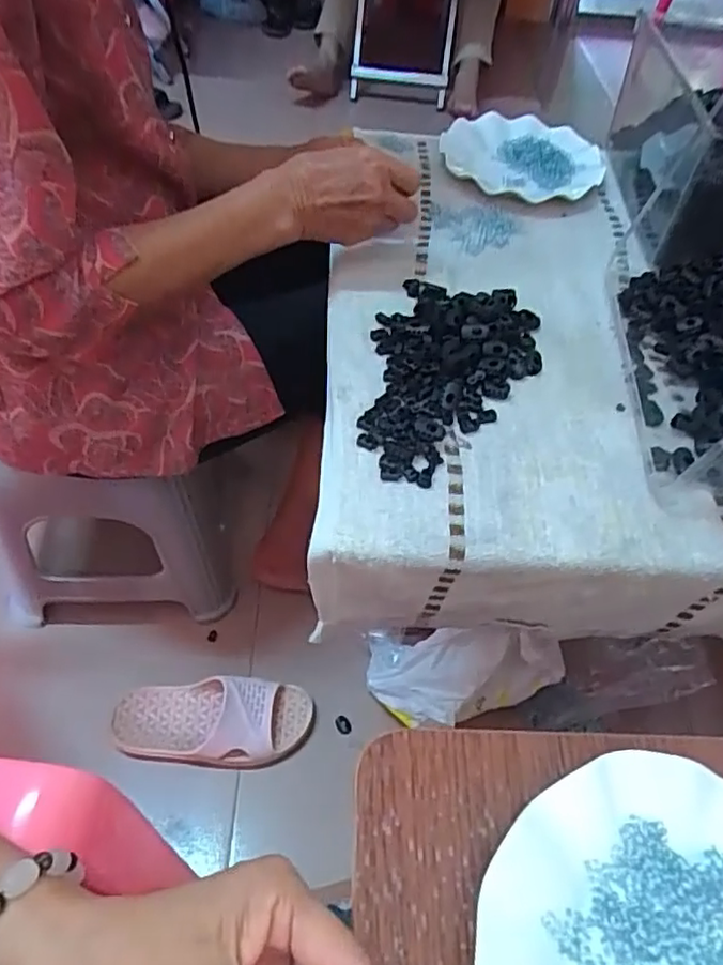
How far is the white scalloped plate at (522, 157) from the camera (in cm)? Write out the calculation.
Edges: (439, 141), (605, 175)
Real span parallel to the image plane ≈ 19.8 cm
Apparent span = √((605 - 439)² + (175 - 141)²) = 169 px
Focal length ≈ 670 px
Distance from the camera = focal length · real span / apparent span = 670 · 19.8 / 169 = 78.5 cm
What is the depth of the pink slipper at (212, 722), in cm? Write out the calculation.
Edges: (114, 709), (311, 729)
Real span parallel to the image plane ≈ 24.5 cm
Apparent span = √((311 - 114)² + (729 - 709)²) = 198 px
Distance from the camera = focal length · real span / apparent span = 670 · 24.5 / 198 = 82.9 cm
